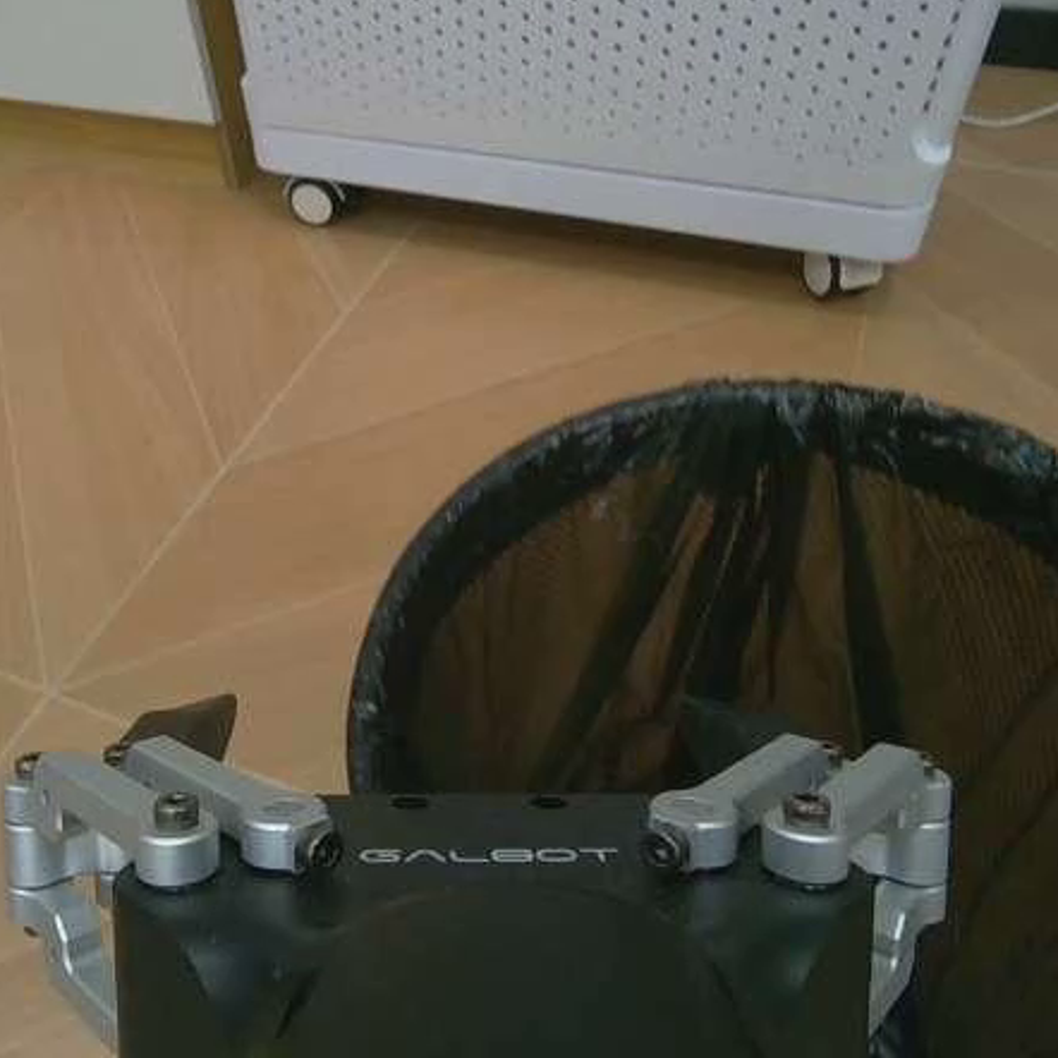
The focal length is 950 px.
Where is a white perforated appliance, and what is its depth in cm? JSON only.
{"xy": [745, 75], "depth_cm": 64.4}
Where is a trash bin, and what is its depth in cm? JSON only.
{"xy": [855, 566], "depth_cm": 32.6}
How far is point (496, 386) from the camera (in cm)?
72.1
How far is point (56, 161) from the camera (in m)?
1.03
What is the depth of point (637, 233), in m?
0.85
